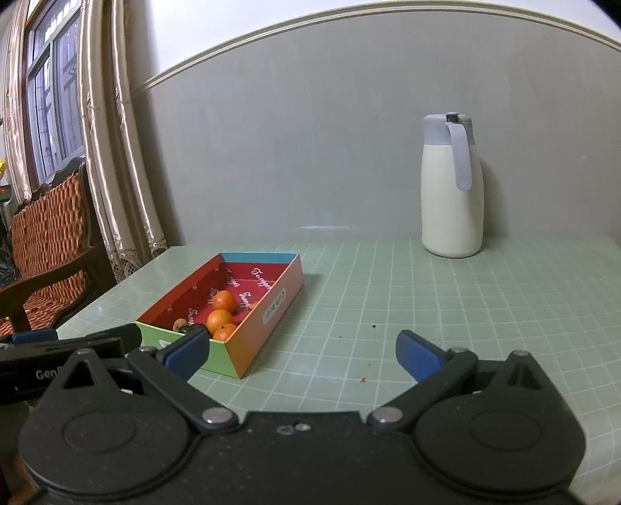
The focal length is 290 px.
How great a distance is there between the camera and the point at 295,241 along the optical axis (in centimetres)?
74.0

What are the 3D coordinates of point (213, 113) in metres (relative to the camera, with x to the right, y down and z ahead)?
(-0.243, -0.404, 0.671)

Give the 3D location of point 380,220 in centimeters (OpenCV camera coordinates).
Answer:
(17.7, -10.2, 65.3)

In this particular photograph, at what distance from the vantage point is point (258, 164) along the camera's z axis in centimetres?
69.6

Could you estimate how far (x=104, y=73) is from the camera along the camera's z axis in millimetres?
595

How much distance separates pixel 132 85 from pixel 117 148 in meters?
0.245

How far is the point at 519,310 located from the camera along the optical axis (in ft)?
1.061

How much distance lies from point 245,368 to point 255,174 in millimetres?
523

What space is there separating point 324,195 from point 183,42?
2.094ft

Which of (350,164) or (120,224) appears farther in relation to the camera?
(120,224)

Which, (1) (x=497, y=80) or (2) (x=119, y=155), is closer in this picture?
(1) (x=497, y=80)

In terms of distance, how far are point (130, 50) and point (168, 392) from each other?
1129mm

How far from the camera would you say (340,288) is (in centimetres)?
47.8

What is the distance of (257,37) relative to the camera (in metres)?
0.544

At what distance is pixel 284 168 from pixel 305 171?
55 mm

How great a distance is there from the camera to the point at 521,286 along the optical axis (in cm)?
37.3

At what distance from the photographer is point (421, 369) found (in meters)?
0.104

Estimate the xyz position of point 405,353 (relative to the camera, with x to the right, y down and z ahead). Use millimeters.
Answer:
(46, 41, 122)

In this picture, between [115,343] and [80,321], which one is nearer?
[115,343]

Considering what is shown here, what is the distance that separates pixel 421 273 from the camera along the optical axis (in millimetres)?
471

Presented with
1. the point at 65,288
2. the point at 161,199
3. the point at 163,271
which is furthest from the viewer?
the point at 65,288

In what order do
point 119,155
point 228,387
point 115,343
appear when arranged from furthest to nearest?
point 119,155, point 228,387, point 115,343
